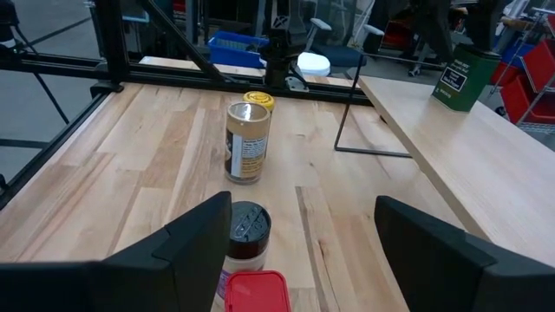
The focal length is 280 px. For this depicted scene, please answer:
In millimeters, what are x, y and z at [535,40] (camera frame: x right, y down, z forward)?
(2346, -1082, 2540)

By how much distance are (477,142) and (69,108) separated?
212.5 centimetres

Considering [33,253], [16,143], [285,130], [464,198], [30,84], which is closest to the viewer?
[464,198]

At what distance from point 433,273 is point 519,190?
262 mm

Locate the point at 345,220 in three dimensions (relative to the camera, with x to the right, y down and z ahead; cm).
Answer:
(9.6, 8.8, 39.9)

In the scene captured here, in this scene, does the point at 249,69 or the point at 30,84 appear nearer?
the point at 249,69

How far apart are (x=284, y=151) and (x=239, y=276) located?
0.32 metres

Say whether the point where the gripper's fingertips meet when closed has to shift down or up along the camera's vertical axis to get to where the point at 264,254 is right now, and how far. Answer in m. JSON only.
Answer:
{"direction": "down", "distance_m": 0.062}

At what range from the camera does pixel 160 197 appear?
382mm

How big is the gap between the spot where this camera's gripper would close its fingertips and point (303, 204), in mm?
308

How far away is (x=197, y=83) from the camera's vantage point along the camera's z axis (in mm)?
666

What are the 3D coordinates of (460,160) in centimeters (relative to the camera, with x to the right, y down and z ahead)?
(18.9, 0.2, 28.9)

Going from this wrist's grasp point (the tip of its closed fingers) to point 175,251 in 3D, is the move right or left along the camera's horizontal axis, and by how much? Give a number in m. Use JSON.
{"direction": "left", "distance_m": 0.033}

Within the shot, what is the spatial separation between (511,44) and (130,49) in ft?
11.91

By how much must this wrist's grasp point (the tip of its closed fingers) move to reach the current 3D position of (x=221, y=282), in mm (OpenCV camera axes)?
(-61, 92, 142)

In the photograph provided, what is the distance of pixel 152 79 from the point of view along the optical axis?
2.136 ft

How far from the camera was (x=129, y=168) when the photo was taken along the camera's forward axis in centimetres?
41.8

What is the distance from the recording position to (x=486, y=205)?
0.763 feet

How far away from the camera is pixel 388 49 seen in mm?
3972

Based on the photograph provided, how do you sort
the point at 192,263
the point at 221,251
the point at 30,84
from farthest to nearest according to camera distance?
the point at 30,84, the point at 221,251, the point at 192,263

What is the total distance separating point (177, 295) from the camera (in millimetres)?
62

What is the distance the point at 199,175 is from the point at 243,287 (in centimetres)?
24.6

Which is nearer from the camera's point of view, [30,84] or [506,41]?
[30,84]

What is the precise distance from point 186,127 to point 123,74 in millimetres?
249

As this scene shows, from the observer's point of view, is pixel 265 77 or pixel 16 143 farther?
pixel 16 143

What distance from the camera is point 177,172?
1.395 feet

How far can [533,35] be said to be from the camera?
100.18 inches
